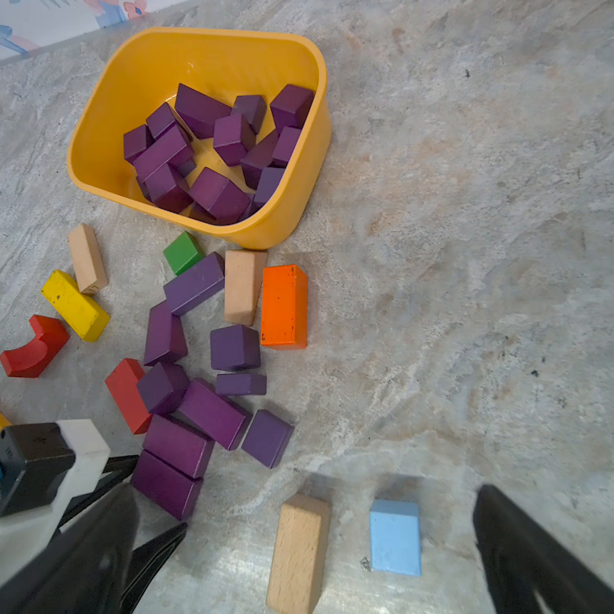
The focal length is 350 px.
**To set a cup down as far from the red block at column 26, row 361 as possible, which side of the image should it go on, left or right?
Options: right | left**
right

**If we want the purple brick at column 217, row 416 and the red block at column 26, row 361 less likely to touch, which way should the purple brick at column 217, row 416 be nudged sideways in the picture, right or left?
Options: right | left**
right

